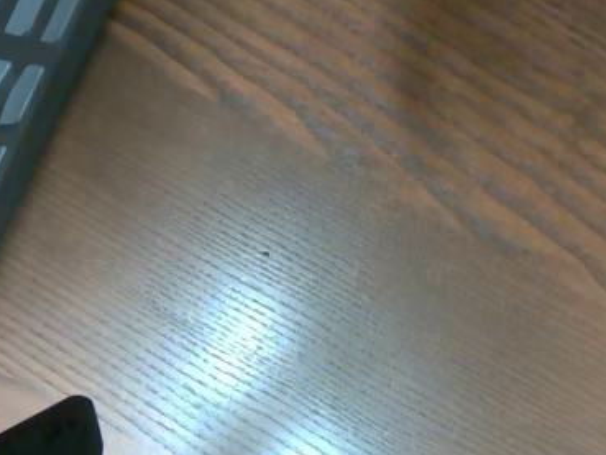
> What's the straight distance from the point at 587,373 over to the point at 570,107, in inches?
5.1
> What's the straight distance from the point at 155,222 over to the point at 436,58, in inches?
6.1
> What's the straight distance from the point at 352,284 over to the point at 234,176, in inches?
3.1
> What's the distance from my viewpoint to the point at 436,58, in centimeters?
24.0
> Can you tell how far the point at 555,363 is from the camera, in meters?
0.250
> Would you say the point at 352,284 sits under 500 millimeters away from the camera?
Yes.
